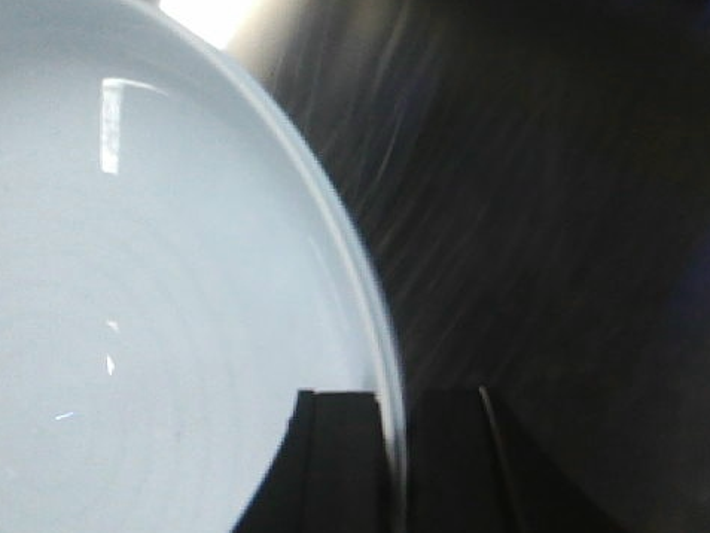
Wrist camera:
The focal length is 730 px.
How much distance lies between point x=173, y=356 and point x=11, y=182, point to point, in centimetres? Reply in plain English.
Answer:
From point x=173, y=356 to point x=11, y=182 it is 6.8 centimeters.
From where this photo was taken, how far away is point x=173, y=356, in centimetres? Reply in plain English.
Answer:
The camera is separated from point x=173, y=356 by 23.4 centimeters.
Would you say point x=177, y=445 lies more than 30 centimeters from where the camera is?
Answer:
Nope.
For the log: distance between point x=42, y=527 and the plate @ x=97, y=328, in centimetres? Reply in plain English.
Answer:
A straight line from point x=42, y=527 to the plate @ x=97, y=328 would be 5.6 centimeters long.
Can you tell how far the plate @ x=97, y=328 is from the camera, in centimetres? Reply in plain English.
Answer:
The estimated depth of the plate @ x=97, y=328 from the camera is 22.5 centimeters.
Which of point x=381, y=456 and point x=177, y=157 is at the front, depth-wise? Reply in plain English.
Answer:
Comparing how far point x=381, y=456 and point x=177, y=157 are from the camera, the nearer is point x=381, y=456.
